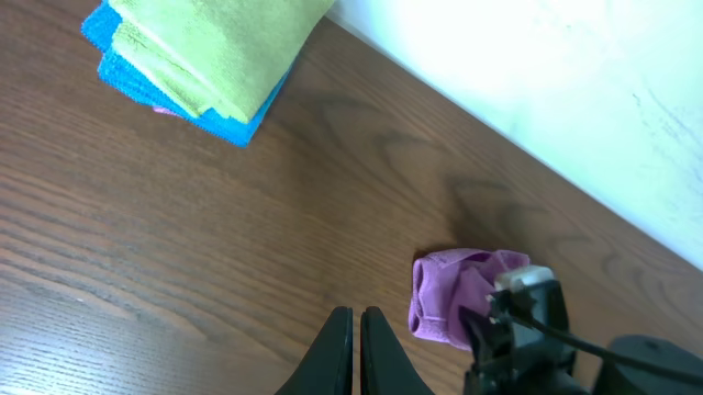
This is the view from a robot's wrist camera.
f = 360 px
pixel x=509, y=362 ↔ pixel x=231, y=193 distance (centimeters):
28
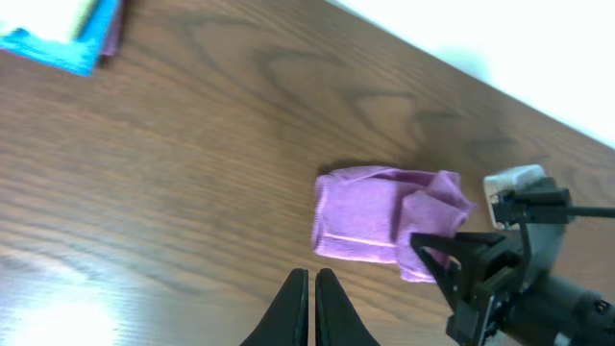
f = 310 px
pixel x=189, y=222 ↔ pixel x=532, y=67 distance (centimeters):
49
